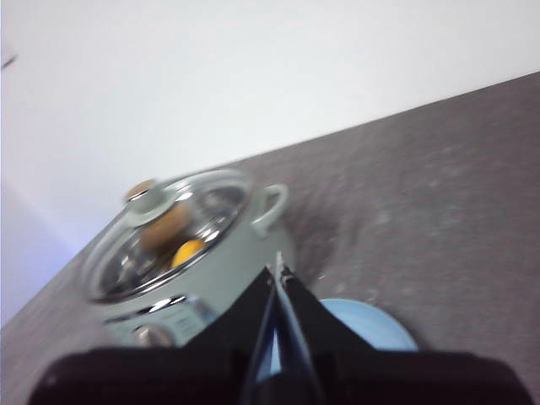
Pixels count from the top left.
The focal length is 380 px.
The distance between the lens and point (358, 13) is 0.673 m.
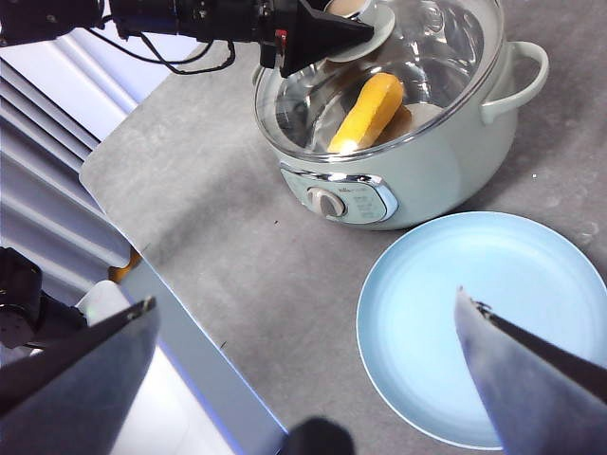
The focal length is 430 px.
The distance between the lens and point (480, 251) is 0.397 m.
